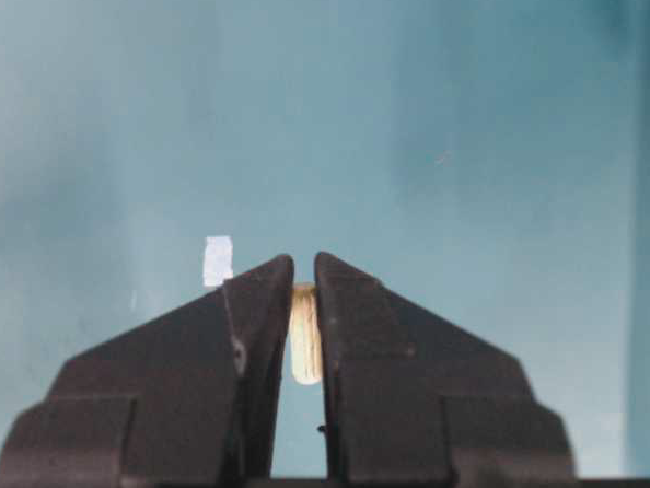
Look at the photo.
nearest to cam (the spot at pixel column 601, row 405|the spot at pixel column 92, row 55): spot at pixel column 92, row 55
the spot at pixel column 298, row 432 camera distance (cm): 26
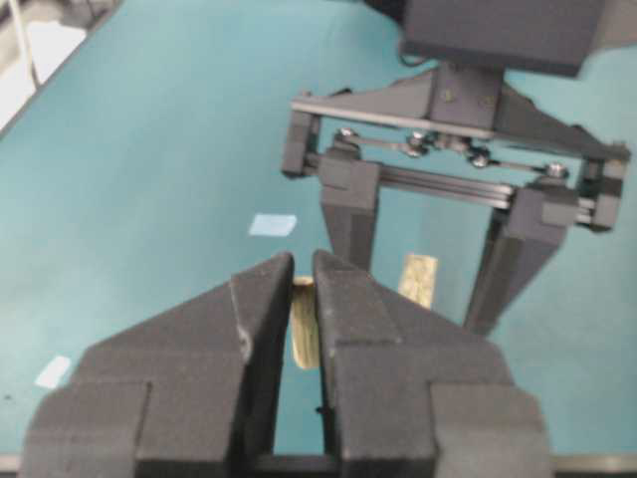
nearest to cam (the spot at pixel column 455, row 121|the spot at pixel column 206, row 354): spot at pixel column 206, row 354
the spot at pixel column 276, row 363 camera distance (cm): 13
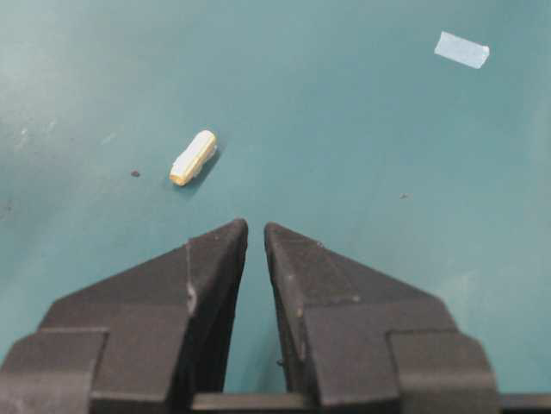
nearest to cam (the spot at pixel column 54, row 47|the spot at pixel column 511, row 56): spot at pixel column 54, row 47
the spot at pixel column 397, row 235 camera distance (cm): 21
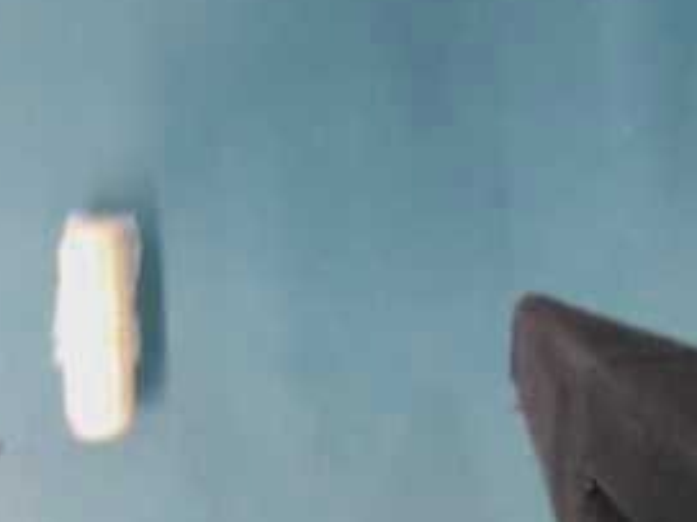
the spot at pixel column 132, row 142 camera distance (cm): 19
